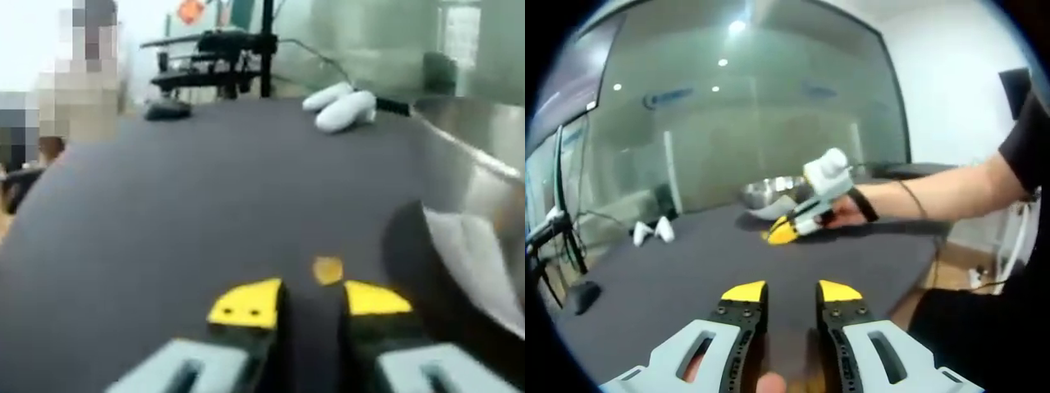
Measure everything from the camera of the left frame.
Measured from the camera, the farther of the single small orange candy seen at column 328, row 268 and the dark table seen at column 149, row 221 is the dark table.
Of the spot at pixel column 249, row 214 and the spot at pixel column 316, row 177, the one with the larger depth is the spot at pixel column 316, row 177.
Between the spot at pixel column 347, row 252 and the spot at pixel column 138, row 141, the object deeper in the scene is the spot at pixel column 138, row 141.
In this photo, of the spot at pixel column 476, row 54 and the spot at pixel column 121, row 313, the more distant one is the spot at pixel column 476, row 54.
The actual distance between the single small orange candy seen at column 328, row 268 and the dark table seen at column 149, row 221 is close to 129 mm.
The z-distance from the camera to the spot at pixel column 413, row 334 is 62 mm.
The spot at pixel column 121, row 313 and the spot at pixel column 138, row 141 are 284 mm apart.
